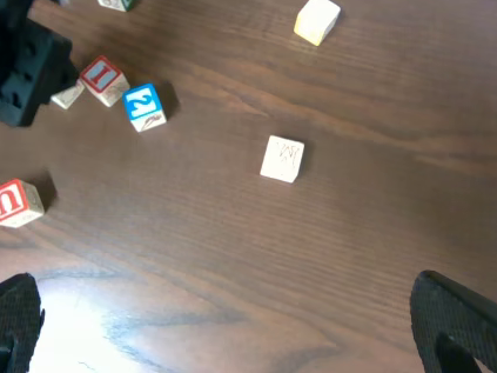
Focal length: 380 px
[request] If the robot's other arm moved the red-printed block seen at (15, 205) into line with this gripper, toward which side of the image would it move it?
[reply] right
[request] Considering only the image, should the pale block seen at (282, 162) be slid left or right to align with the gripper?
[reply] left
